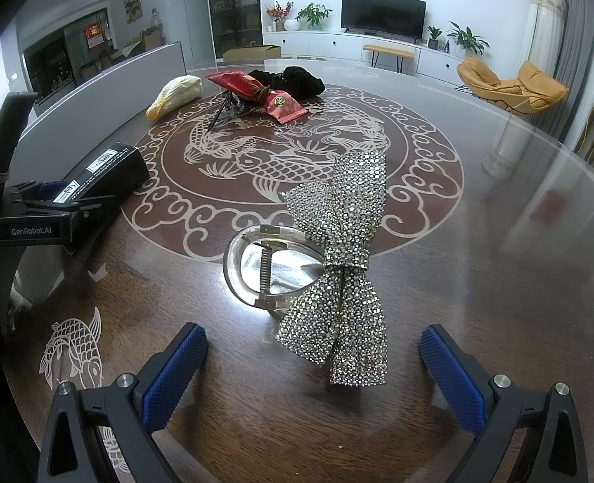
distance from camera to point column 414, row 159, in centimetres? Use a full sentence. The range from the camera to point column 414, row 159 is 20.3 cm.
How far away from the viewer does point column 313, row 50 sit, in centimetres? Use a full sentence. The camera is separated from point column 313, row 50 by 231.9 cm.
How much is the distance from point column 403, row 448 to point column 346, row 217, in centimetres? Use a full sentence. The distance separating point column 403, row 448 and point column 346, row 217 is roughly 10.5 cm.
